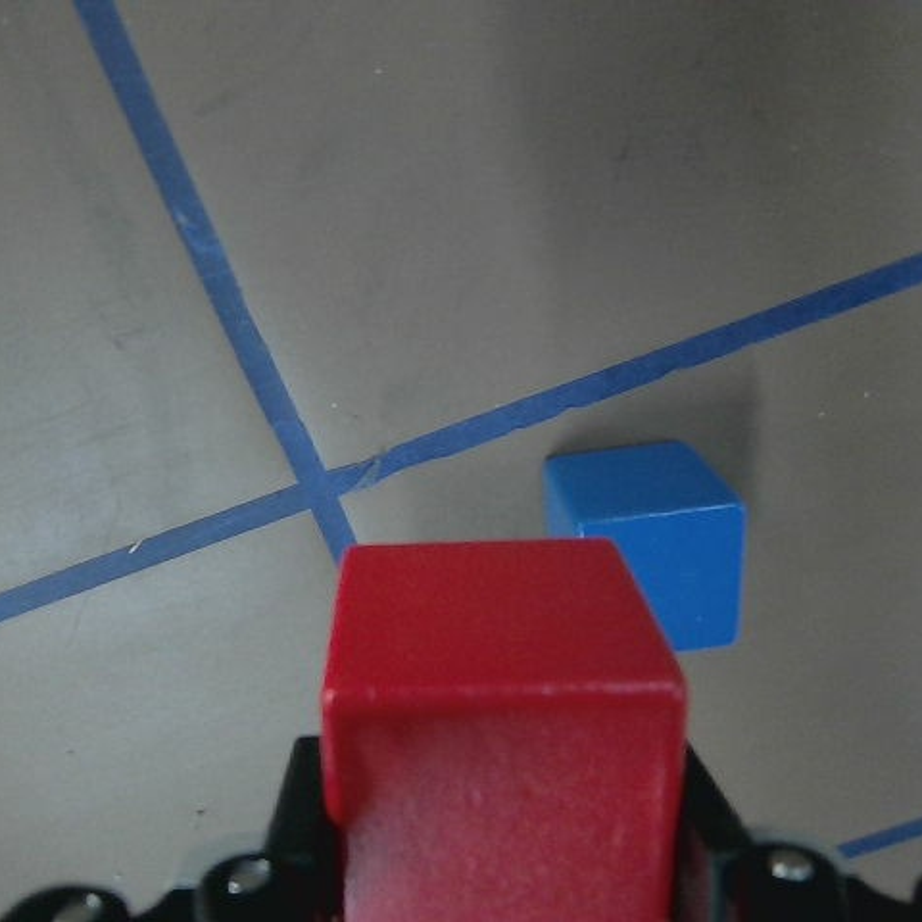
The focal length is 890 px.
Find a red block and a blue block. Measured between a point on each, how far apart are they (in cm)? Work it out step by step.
Red block: at (502, 740), depth ~ 12.0 cm
Blue block: at (652, 498), depth ~ 26.1 cm
Difference across the image ~ 6.2 cm
Depth difference = 26.1 - 12.0 = 14.1 cm
Total distance = sqrt(difference across the image**2 + depth difference**2) = sqrt(6.2**2 + 14.1**2) = 15.4 cm
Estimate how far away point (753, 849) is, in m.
0.11
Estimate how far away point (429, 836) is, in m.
0.12
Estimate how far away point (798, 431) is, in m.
0.30
